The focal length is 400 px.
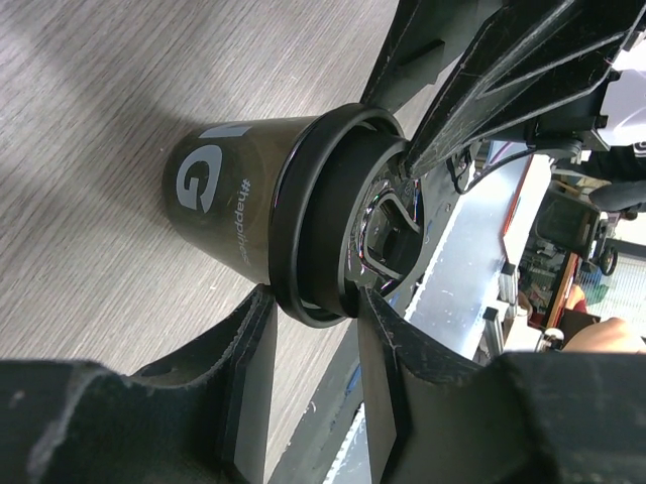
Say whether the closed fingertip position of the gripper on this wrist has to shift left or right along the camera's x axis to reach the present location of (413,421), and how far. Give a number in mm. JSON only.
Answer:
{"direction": "right", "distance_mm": 17}

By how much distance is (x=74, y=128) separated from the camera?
15.6cm

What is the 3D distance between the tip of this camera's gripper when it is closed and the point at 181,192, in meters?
0.075

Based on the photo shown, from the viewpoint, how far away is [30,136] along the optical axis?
0.479 ft

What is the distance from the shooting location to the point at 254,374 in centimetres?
9.3

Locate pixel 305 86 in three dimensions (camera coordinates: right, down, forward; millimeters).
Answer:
(-12, -102, 254)

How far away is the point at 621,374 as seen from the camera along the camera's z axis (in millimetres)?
33

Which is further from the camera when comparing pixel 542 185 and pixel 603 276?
pixel 603 276

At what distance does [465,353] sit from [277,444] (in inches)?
22.04

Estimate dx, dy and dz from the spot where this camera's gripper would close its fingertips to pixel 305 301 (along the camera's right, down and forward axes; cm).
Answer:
(-0.3, 0.2, -0.9)

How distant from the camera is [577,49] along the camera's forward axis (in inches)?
5.03

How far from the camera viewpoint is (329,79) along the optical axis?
27.1 centimetres

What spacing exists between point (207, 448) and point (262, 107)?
204mm

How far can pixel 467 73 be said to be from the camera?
0.402 ft

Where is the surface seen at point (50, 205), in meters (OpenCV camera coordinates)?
(-0.109, -0.016, 0.156)

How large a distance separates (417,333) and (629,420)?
0.213 ft

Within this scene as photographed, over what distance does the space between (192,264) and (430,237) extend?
0.335 meters

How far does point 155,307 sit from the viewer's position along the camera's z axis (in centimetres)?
20.6

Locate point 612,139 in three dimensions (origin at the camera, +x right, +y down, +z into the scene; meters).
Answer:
(0.290, -0.105, 0.394)

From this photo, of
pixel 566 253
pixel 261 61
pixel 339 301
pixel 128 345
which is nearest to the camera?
pixel 339 301

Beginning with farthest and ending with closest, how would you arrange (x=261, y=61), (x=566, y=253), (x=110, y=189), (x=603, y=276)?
(x=603, y=276)
(x=566, y=253)
(x=261, y=61)
(x=110, y=189)

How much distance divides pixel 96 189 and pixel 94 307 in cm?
5.4

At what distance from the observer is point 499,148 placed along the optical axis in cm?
56.9

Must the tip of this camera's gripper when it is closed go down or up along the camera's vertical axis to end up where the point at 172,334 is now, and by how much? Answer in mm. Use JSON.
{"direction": "down", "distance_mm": 32}

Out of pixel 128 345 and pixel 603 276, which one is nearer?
pixel 128 345

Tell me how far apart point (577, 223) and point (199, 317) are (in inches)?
114.40

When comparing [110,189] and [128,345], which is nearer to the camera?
[110,189]
